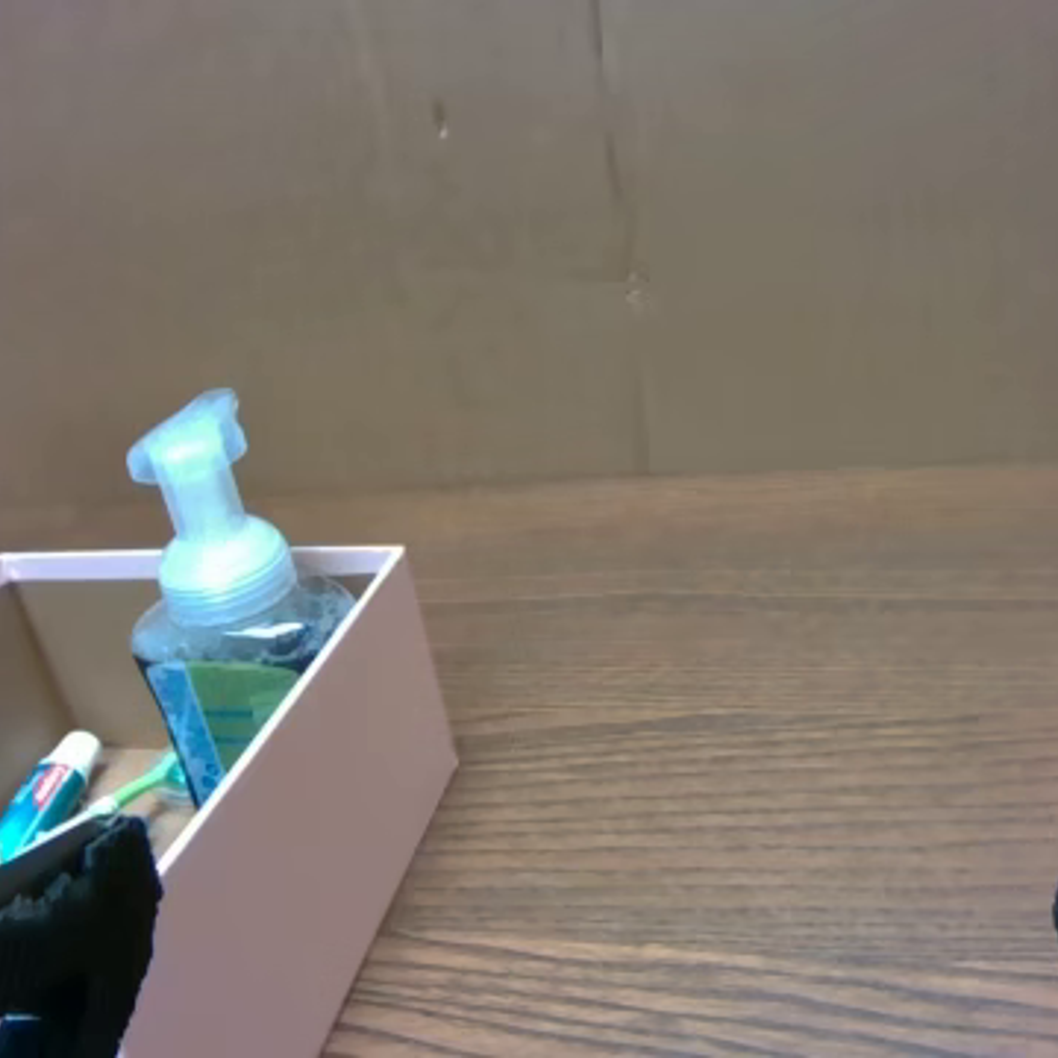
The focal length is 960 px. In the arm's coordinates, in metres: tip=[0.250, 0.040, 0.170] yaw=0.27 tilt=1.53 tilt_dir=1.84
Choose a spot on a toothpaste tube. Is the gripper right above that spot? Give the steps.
Toothpaste tube: pixel (51, 794)
Going straight down, the gripper lands: below the image
Error right in the image ≈ -0.243 m
Error up in the image ≈ 0.224 m
Image right, in the arm's axes = (cos(yaw), sin(yaw)) = (cos(0.27), sin(0.27)) = (0.964, 0.267)
Image up, in the arm's axes = (-sin(yaw), cos(yaw)) = (-0.267, 0.964)
Move = error right × image right + error up × image up = -0.243 × (0.964, 0.267) + 0.224 × (-0.267, 0.964) = (-0.294, 0.151) m
Target = tip + move = (0.250, 0.040) + (-0.294, 0.151) = (-0.044, 0.191) m
Length of the move = √((-0.294)² + 0.151²) = 0.331 m
Lined up (within 0.02 m)? 0.331 ≥ 0.02, so no
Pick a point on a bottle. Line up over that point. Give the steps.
Bottle: pixel (239, 621)
Going straight down, the gripper lands: below the image
Error right in the image ≈ -0.128 m
Error up in the image ≈ 0.195 m
Image right, in the arm's axes = (cos(yaw), sin(yaw)) = (cos(0.27), sin(0.27)) = (0.964, 0.267)
Image up, in the arm's axes = (-sin(yaw), cos(yaw)) = (-0.267, 0.964)
Move = error right × image right + error up × image up = -0.128 × (0.964, 0.267) + 0.195 × (-0.267, 0.964) = (-0.175, 0.154) m
Target = tip + move = (0.250, 0.040) + (-0.175, 0.154) = (0.075, 0.194) m
Length of the move = √((-0.175)² + 0.154²) = 0.233 m
Lined up before the move (within 0.02 m)? 0.233 ≥ 0.02, so no
